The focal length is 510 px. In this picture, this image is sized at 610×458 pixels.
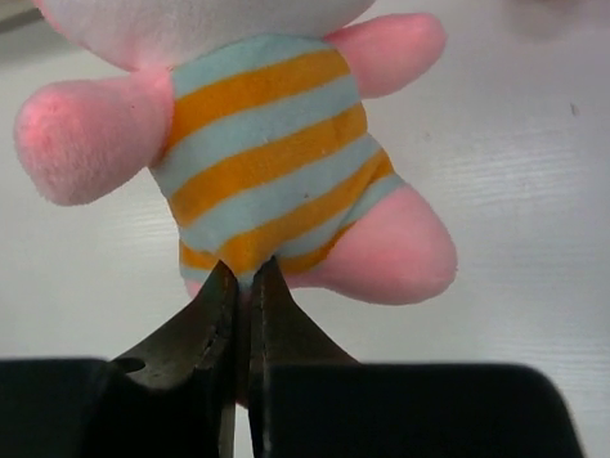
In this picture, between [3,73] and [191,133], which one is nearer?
[191,133]

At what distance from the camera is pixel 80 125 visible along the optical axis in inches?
3.94

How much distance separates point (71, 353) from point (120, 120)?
372 millimetres

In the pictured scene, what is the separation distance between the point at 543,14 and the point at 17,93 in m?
0.43

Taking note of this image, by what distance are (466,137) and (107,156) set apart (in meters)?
0.29

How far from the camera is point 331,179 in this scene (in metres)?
0.14

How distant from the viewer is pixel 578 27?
0.33 meters

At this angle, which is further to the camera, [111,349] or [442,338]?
[111,349]

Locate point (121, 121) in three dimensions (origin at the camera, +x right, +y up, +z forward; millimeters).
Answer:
(-41, 24, 109)

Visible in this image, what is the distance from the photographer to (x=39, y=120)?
0.10 meters

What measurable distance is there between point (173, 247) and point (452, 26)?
0.864ft

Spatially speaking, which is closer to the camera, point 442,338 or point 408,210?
point 408,210

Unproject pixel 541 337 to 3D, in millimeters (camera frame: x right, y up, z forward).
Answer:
(149, -68, 336)

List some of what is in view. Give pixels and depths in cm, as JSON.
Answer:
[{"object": "orange-striped pink toy", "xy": [265, 147], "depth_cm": 12.9}]

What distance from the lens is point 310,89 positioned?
5.35 inches

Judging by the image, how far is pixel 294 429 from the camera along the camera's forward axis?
0.105 ft

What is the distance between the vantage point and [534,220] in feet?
1.11

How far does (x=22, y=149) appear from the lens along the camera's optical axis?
0.10 metres
